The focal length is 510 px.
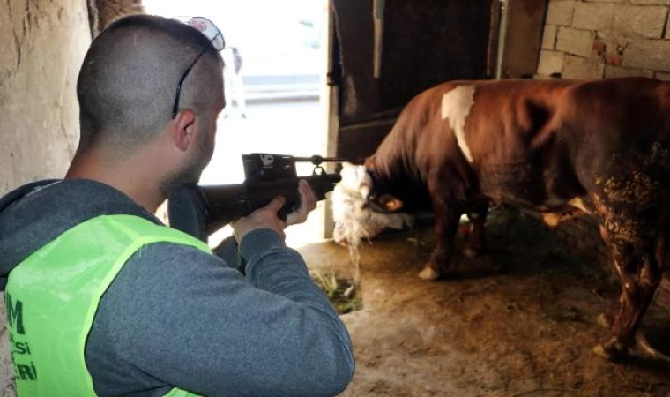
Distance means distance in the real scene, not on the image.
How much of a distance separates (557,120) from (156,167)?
3.14m

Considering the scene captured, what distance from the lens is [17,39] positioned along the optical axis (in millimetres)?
2041

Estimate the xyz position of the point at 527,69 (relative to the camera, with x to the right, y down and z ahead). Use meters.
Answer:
(1.99, -1.33, 5.21)

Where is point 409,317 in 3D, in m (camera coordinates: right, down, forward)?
(0.58, 0.93, 3.94)

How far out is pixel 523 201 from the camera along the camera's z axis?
4012 mm

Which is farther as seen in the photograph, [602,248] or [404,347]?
[602,248]

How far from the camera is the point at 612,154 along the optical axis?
3291 millimetres

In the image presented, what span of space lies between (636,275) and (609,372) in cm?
66

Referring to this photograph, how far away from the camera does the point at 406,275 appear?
15.3 feet

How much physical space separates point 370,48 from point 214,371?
176 inches

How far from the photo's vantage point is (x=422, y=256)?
16.7ft

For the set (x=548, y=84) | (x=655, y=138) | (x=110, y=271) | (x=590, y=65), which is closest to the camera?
(x=110, y=271)

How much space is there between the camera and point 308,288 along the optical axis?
114 centimetres

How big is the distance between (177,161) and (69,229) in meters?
0.33

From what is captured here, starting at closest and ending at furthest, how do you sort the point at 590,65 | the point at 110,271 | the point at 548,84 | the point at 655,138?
the point at 110,271, the point at 655,138, the point at 548,84, the point at 590,65

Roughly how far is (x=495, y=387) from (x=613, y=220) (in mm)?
1343

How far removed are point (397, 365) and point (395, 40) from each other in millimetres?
3228

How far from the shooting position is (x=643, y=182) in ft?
10.5

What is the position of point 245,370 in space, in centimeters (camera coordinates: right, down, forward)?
(-16, 31, 91)

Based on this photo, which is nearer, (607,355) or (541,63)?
(607,355)

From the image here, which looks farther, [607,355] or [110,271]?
[607,355]

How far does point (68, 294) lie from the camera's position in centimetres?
90

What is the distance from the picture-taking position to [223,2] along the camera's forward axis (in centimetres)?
1307
